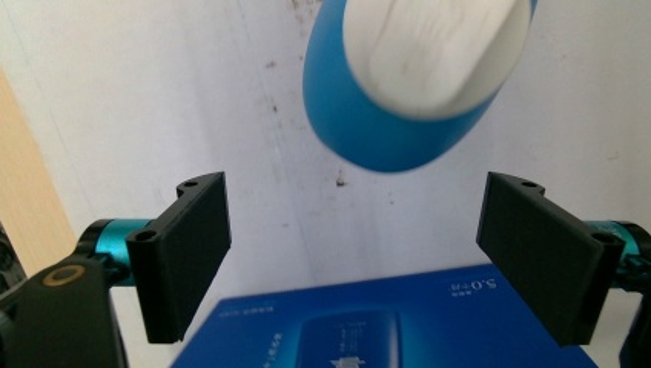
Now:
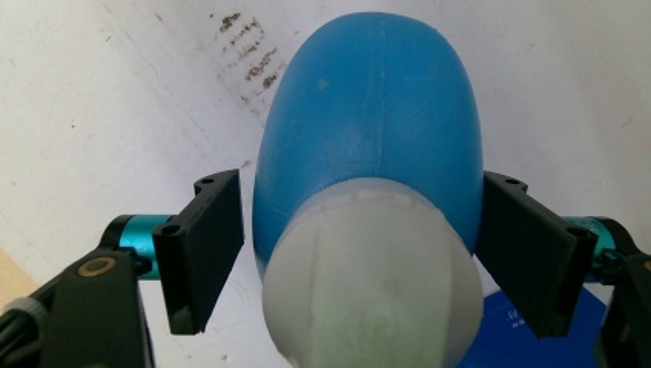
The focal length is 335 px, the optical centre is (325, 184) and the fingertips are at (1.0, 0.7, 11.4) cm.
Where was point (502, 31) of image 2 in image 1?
[545, 34]
